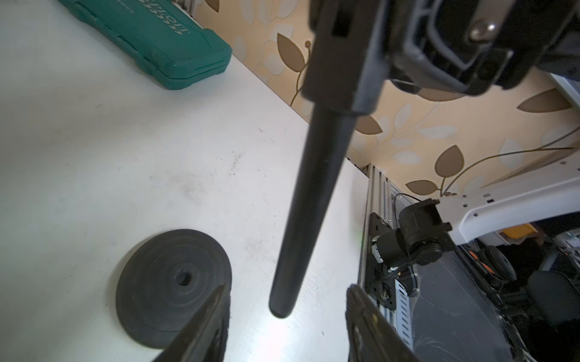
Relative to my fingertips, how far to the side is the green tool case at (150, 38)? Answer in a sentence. The sideways correction needed to align the end effector with the green tool case at (150, 38) is 22.8 centimeters left.
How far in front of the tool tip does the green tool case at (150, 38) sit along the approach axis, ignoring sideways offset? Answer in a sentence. Measured along the approach axis, the fingertips are short of the green tool case at (150, 38) by 33.3 centimeters.
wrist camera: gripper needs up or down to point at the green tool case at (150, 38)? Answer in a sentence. From the wrist cam's viewpoint, getting the tool on the green tool case at (150, 38) means going up.
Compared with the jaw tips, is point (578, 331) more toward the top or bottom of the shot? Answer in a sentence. Point (578, 331) is nearer the bottom of the shot than the jaw tips.
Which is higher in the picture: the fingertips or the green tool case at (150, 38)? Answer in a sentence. The green tool case at (150, 38) is higher in the picture.
